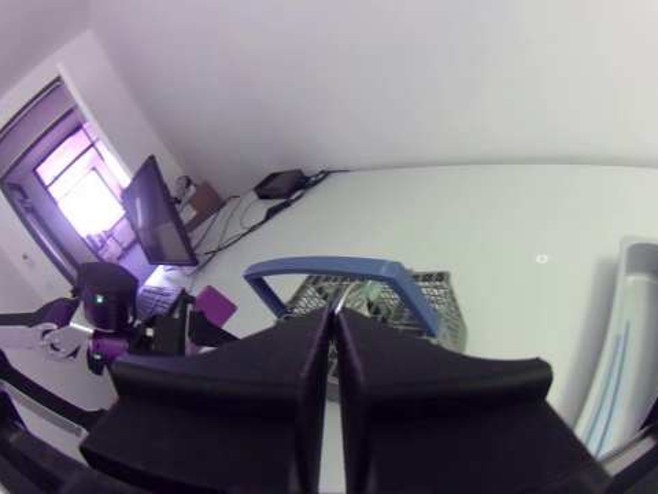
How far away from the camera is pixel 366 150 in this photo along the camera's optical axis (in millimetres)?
893

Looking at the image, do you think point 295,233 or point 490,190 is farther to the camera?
point 295,233

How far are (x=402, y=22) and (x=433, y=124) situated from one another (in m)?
0.254

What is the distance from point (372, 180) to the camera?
0.875 metres

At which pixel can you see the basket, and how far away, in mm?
(383,297), 348 mm

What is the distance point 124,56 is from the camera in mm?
1526

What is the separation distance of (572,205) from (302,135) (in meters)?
0.871

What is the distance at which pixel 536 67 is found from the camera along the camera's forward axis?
40.1cm

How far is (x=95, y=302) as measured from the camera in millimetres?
243

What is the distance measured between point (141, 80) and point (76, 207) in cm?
298.1

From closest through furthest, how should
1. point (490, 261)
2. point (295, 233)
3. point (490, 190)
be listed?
point (490, 261), point (490, 190), point (295, 233)

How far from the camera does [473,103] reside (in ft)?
1.818

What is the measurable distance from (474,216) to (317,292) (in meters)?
0.333

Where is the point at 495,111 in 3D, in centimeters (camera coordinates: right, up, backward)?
(34.4, 27.6, -53.3)

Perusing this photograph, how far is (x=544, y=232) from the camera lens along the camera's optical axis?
0.412 m

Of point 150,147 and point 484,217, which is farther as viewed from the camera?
point 150,147

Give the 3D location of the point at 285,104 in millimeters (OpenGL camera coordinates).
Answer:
(-148, 477, -970)

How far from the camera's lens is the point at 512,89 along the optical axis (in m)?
0.471
